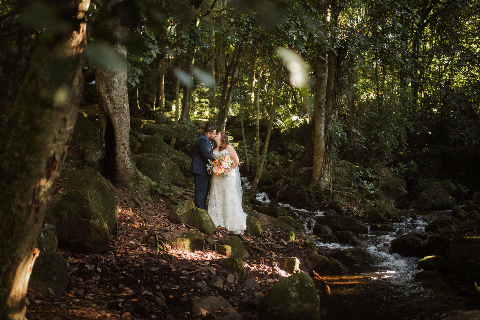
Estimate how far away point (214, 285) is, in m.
4.812
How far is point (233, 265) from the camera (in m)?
5.445
